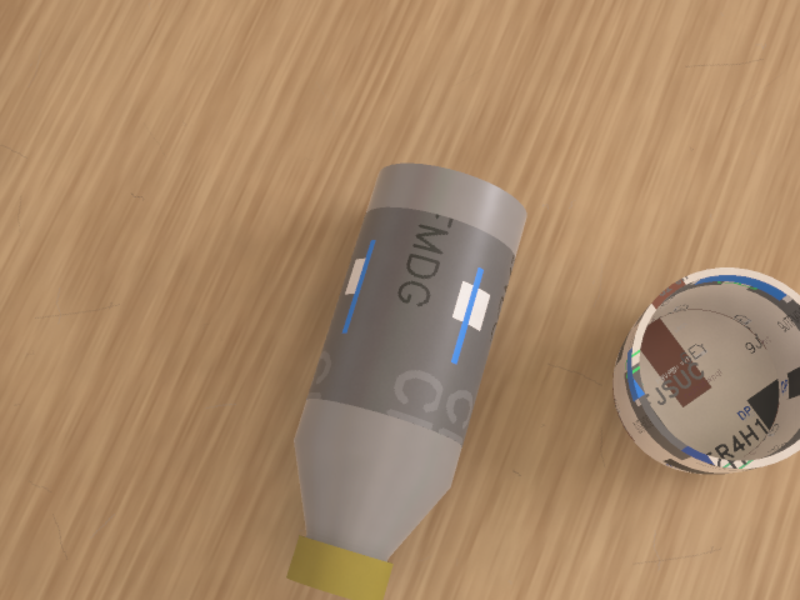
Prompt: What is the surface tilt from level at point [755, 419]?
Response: roughly 0°

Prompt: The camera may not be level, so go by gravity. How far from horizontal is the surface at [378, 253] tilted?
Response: roughly 38°

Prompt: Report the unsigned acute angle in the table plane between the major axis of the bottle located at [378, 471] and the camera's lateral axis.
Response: roughly 74°

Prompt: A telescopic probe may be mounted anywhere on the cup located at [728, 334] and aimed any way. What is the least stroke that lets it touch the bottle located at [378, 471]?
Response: roughly 1.6in

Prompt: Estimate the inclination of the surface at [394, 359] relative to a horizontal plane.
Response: roughly 2°

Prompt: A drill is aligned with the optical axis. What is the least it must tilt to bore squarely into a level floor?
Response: roughly 13°

